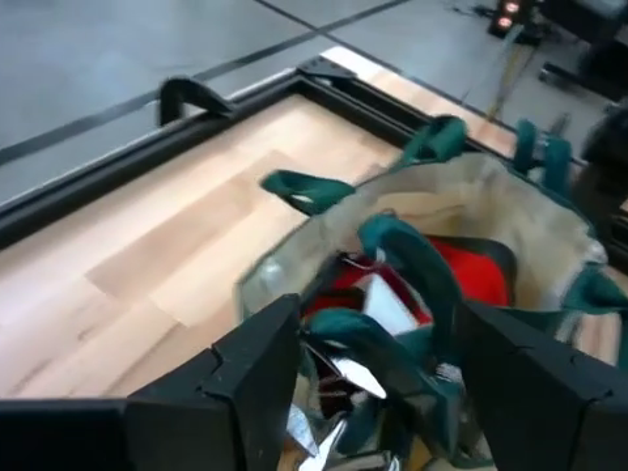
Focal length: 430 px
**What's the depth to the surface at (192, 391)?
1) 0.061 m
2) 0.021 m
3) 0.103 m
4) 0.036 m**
1) 0.061 m

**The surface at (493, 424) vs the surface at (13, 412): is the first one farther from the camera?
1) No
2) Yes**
2) Yes

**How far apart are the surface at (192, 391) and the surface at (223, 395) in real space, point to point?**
0.005 m.

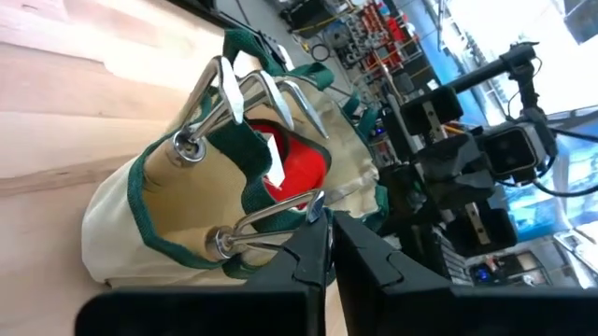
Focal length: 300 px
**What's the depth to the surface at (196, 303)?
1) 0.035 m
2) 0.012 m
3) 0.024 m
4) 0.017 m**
1) 0.035 m

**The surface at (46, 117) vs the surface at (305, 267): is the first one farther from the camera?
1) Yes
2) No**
1) Yes

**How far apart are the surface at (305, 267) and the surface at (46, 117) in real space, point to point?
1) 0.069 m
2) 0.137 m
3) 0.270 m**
3) 0.270 m

